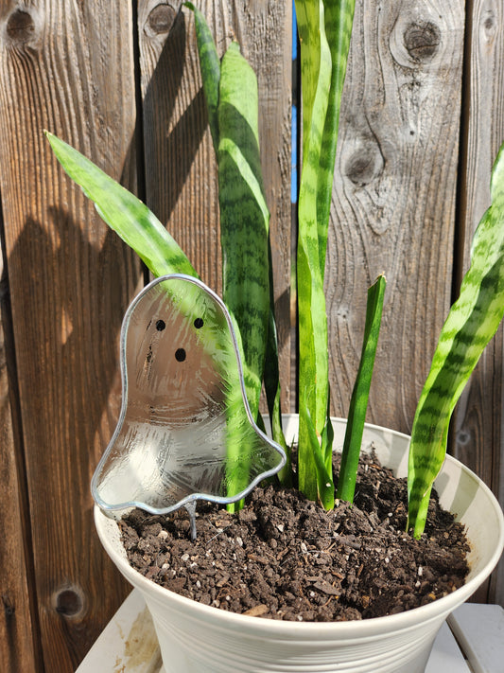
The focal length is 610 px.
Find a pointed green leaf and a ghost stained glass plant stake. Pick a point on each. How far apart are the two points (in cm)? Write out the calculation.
Pointed green leaf: pixel (243, 216), depth ≈ 43.5 cm
Ghost stained glass plant stake: pixel (181, 407), depth ≈ 40.6 cm
Gap across the image ≈ 13.8 cm
Depth gap = 43.5 − 40.6 = 2.9 cm
Distance = √(gap across the image² + depth gap²) = √(13.8² + 2.9²) = 14.1 cm
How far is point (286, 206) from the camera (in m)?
0.574
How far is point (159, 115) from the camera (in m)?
0.572
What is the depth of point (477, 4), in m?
0.532
